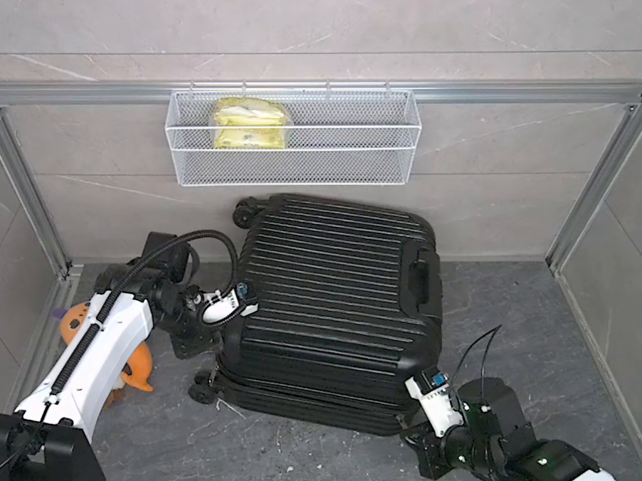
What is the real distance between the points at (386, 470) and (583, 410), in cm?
40.8
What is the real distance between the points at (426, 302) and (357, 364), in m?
0.184
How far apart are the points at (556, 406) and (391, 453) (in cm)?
34.5
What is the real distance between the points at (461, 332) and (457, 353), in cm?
5.6
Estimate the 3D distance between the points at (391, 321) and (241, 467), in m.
0.369
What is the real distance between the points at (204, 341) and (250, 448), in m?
0.274
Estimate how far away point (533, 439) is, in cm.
63.5
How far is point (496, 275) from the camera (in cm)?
121.3
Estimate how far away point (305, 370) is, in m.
0.805
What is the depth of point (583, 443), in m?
0.940
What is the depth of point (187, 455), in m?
0.932
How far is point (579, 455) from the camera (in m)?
0.587
